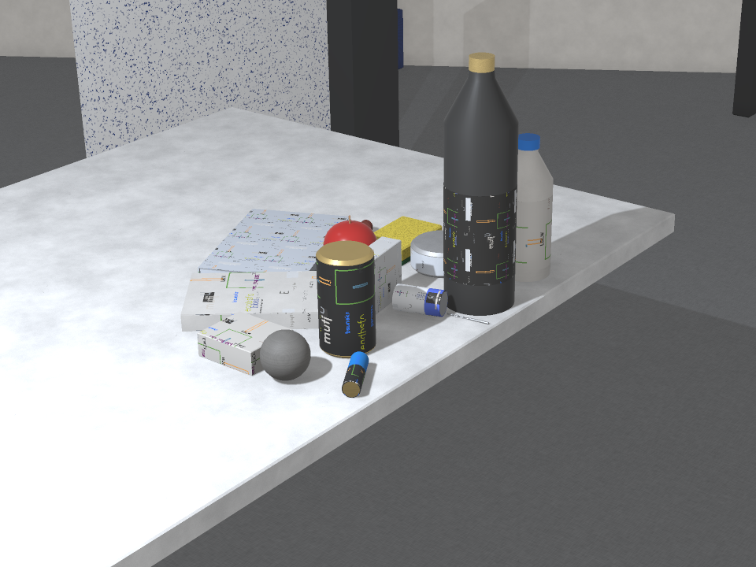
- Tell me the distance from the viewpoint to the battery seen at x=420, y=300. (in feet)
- ~5.6 feet
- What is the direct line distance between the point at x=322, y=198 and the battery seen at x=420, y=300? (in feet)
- ~1.4 feet
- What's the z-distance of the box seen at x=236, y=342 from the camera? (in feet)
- ~5.3 feet
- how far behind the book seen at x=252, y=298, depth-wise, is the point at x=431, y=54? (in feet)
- ~10.9 feet
